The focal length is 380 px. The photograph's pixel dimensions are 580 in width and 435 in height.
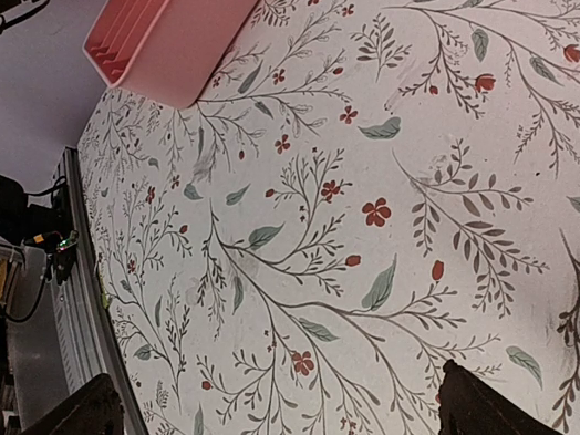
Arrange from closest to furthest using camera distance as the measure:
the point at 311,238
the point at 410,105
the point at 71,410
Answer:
1. the point at 71,410
2. the point at 410,105
3. the point at 311,238

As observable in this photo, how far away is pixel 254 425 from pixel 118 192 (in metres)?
0.329

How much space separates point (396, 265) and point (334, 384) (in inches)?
2.90

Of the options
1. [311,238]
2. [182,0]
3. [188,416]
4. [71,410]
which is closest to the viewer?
[71,410]

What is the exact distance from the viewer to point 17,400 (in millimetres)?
634

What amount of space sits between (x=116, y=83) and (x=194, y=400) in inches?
10.81

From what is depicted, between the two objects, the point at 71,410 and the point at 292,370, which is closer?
the point at 71,410

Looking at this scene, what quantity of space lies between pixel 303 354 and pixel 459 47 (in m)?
0.201

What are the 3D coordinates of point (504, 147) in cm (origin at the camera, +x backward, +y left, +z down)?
(-16.3, -10.5, -3.3)

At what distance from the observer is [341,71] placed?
24.3 centimetres

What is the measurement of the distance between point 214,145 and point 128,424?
0.957 ft

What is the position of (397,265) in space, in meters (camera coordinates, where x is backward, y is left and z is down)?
(-0.188, -0.056, 0.025)

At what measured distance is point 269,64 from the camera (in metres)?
0.296

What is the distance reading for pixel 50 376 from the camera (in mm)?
482

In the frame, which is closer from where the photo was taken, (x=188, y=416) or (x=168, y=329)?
(x=188, y=416)

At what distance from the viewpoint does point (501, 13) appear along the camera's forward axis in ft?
0.567

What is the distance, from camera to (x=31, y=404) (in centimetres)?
54.8

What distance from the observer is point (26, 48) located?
0.517m

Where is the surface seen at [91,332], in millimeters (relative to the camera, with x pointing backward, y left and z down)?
(-404, 242, 143)

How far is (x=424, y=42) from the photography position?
20.5cm

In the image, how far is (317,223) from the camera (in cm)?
22.8

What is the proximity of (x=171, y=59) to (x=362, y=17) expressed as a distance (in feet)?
0.578

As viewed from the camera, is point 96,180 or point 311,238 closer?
point 311,238
